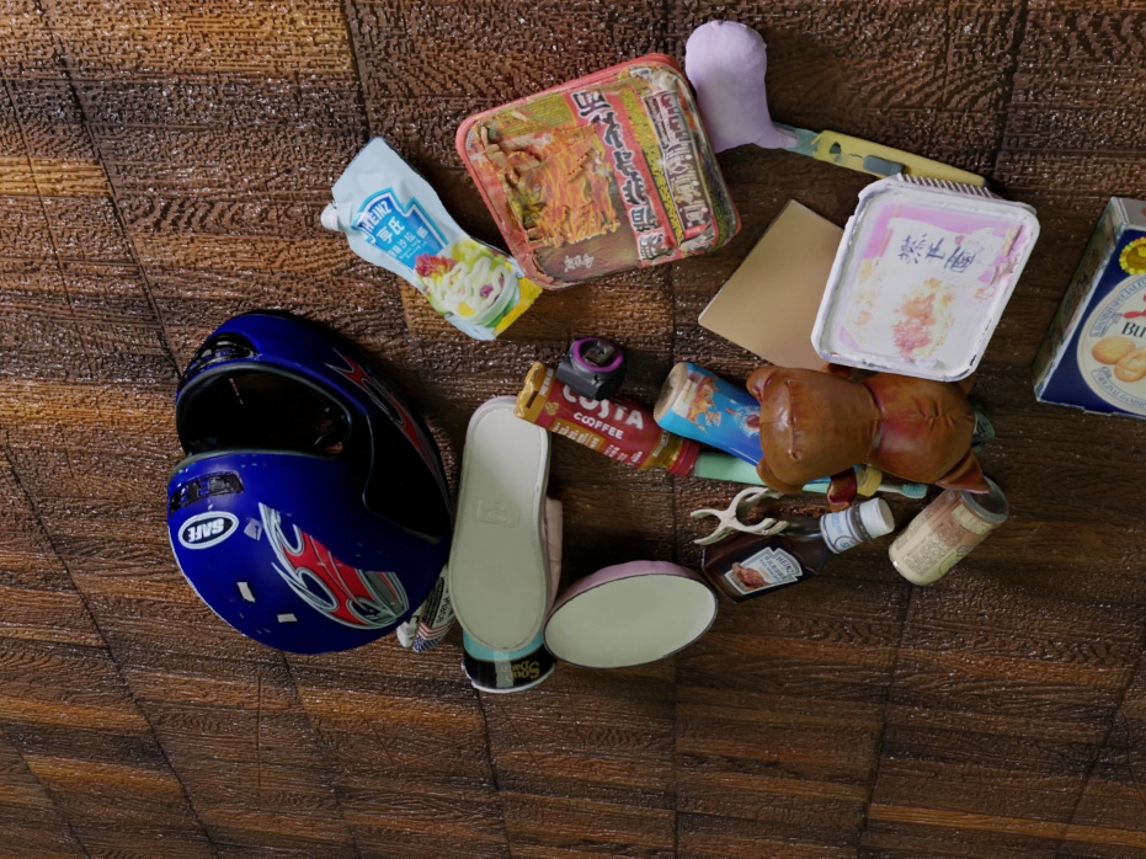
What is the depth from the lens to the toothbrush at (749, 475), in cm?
109.0
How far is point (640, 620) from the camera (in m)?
1.200
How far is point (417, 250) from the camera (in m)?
0.955
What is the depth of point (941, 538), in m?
1.057
